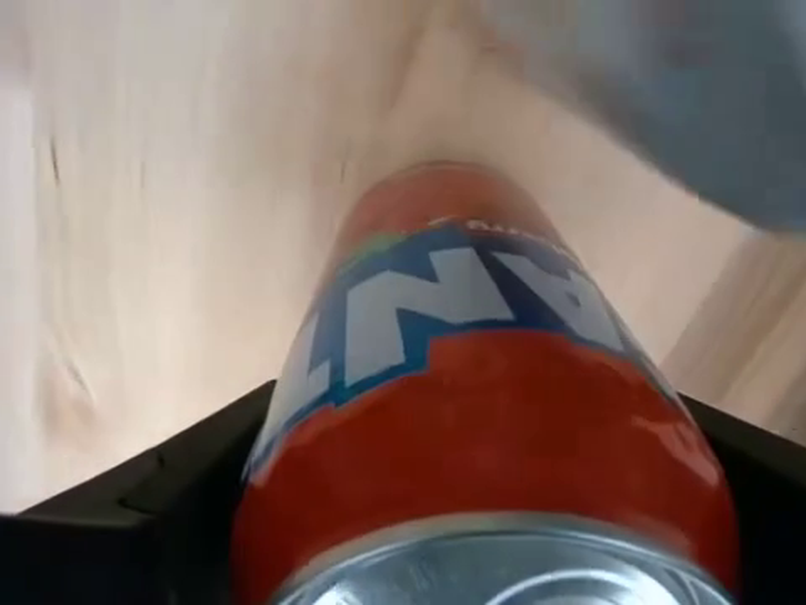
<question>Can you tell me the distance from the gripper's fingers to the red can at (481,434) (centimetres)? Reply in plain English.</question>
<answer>Around 5.2 cm, I'd say.</answer>
